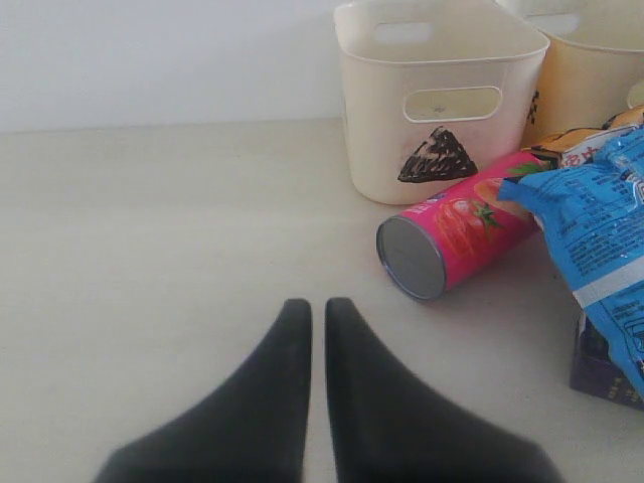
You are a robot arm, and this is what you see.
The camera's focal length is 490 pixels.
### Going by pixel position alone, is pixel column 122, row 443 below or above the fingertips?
In the picture, pixel column 122, row 443 is below the fingertips.

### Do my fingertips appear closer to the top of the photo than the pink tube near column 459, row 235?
No.

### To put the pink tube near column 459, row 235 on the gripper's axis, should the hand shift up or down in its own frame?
It's down.

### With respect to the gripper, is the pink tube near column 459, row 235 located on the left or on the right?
Right, as far as I can tell.

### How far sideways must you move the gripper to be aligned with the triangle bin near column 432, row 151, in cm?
Should be 9.9 centimetres to the right.

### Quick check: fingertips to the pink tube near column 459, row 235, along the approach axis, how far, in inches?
I'd say 8.7 inches.

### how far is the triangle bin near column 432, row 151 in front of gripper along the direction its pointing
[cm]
It's 33.8 centimetres.

